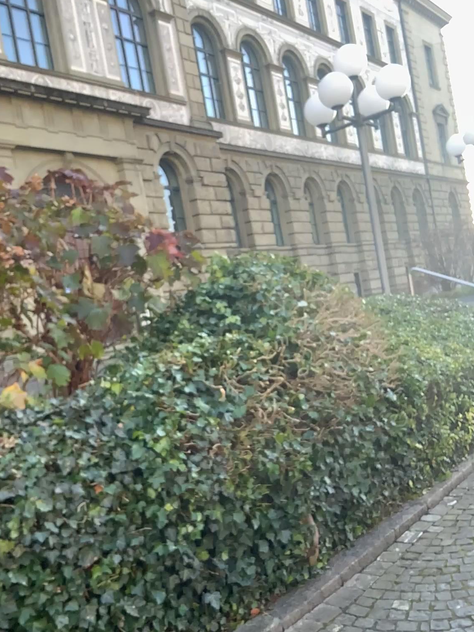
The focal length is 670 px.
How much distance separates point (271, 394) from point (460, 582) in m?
1.42

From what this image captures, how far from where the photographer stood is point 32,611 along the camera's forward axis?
2.45 m

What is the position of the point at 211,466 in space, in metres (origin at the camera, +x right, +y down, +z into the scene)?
(-0.12, 0.74, 3.29)

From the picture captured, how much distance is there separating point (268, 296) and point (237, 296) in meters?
0.23

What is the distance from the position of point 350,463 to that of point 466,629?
4.37 feet

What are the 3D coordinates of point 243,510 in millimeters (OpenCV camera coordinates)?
(33, 999, 3434)

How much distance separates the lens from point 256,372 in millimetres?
3754

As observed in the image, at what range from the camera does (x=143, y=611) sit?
283 centimetres

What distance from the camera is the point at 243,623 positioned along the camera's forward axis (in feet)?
10.7

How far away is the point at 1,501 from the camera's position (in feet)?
8.22

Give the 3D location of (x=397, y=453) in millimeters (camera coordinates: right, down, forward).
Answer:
(1159, 996, 4837)

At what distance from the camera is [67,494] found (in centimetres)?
272

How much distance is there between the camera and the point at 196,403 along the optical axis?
3.42 m

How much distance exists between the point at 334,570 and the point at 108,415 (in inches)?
66.8

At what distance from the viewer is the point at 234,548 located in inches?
133

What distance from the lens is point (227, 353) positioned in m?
3.70
